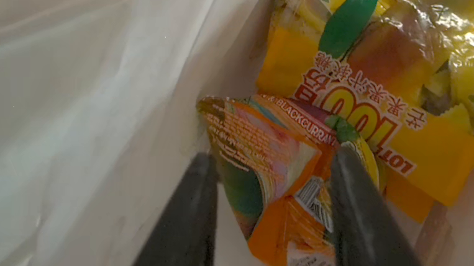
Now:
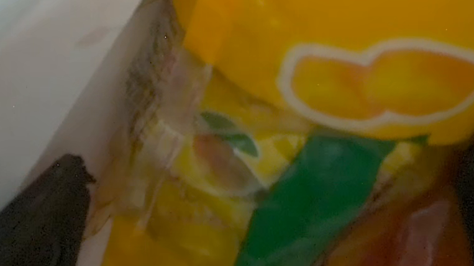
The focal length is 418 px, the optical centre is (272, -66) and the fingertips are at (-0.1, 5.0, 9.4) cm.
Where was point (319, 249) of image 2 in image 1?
[351, 47]
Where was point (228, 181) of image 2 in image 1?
[318, 13]
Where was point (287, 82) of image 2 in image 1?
out of view
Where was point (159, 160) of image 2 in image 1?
[292, 6]
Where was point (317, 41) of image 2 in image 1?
out of view
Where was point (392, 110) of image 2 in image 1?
out of view
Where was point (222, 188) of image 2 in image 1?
[315, 16]
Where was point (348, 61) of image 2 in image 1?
out of view
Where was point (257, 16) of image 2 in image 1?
out of view
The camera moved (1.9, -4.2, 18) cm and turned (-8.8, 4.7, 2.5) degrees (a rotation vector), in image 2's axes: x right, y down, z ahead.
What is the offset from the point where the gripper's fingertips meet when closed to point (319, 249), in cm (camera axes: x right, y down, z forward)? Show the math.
Match in image 1: (351, 47)
Lens distortion: small
Corrected for the turn = (351, 47) rotated by (8.8, -4.7, -2.5) degrees = (317, -23)
Parallax in y = -23 - 249 = -272 px
Pixels from centre = -23 - (-66) = 43 px
Depth = (focal length * move down - pixels from centre * move ahead) / parallax = (418 * (-4.2) - 43 * 18) / (-272) = (-1755.6 - 774) / (-272) = -2529.6 / (-272) = 9.3 cm
Right of the camera ~ 1.1 cm
Down from the camera ~ 6.6 cm
From the fingertips = (right, down, depth) - fingertips = (1.1, 6.6, 9.3) - (-0.1, 5.0, 9.4) = (1.2, 1.6, -0.1) cm
Would the fingertips close on that exact spot? maybe
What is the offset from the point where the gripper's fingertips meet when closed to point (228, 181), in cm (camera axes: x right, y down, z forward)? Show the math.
Match in image 1: (318, 13)
Lens distortion: small
Corrected for the turn = (318, 13) rotated by (8.8, -4.7, -2.5) degrees = (285, -54)
Parallax in y = -54 - 181 = -235 px
Pixels from centre = -54 - (-66) = 12 px
Depth = (focal length * move down - pixels from centre * move ahead) / parallax = (418 * (-4.2) - 12 * 18) / (-235) = (-1755.6 - 216) / (-235) = -1971.6 / (-235) = 8.4 cm
Right of the camera ~ -0.9 cm
Down from the camera ~ 4.7 cm
From the fingertips = (right, down, depth) - fingertips = (-0.9, 4.7, 8.4) - (-0.1, 5.0, 9.4) = (-0.8, -0.3, -1.0) cm
Would the fingertips close on that exact spot? yes
